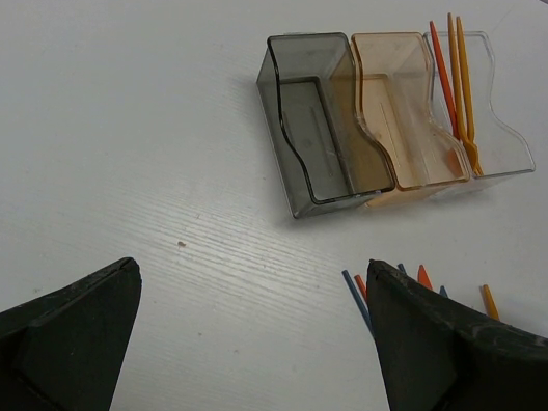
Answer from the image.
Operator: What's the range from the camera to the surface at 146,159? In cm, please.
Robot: ~37.3 cm
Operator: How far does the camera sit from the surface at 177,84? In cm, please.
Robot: ~40.4 cm
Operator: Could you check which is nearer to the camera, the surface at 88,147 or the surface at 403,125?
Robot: the surface at 88,147
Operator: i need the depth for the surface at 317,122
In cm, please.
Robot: ~43.1 cm
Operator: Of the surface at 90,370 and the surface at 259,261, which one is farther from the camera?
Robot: the surface at 259,261
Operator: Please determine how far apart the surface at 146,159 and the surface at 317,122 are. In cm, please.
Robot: ~17.7 cm
